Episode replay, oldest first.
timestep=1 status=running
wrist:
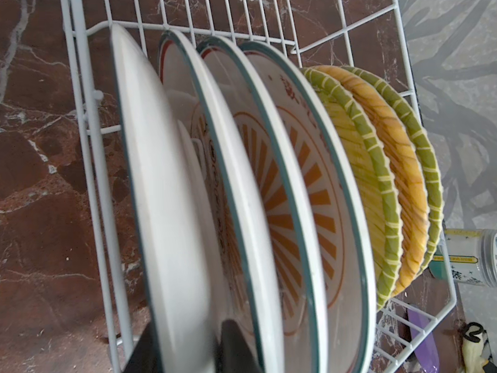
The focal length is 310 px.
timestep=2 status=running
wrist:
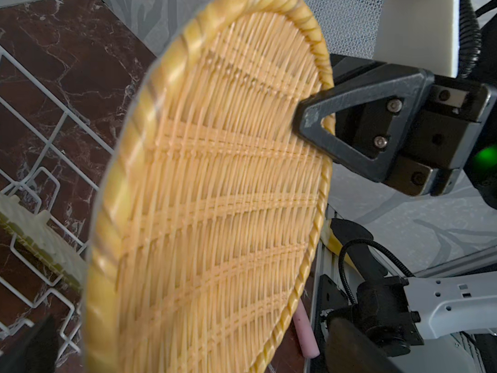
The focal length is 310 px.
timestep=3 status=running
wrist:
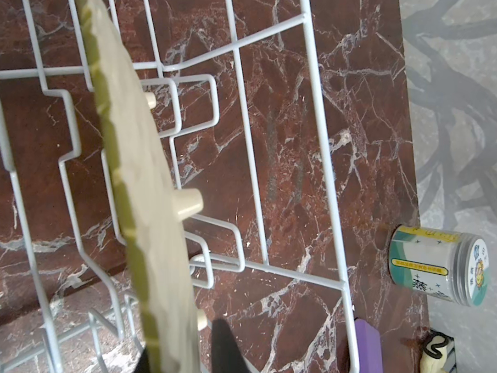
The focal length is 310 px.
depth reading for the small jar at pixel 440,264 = 44.3 cm
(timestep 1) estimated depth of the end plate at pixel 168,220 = 8.2 cm
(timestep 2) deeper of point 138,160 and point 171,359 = point 171,359
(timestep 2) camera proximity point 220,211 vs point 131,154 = point 131,154
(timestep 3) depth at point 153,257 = 6.2 cm
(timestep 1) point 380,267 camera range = 17.3 cm
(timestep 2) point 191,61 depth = 7.8 cm
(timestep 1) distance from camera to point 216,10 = 32.2 cm
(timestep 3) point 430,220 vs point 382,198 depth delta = 14.8 cm
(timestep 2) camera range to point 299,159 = 18.7 cm
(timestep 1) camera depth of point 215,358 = 8.4 cm
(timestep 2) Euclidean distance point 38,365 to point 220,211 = 8.1 cm
